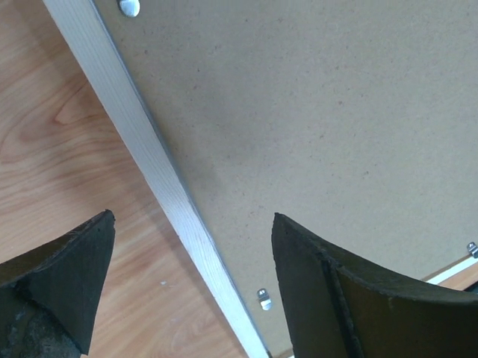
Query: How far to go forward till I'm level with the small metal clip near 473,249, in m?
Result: 0.059 meters
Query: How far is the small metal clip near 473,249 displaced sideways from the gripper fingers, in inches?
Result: right: 10.3 inches
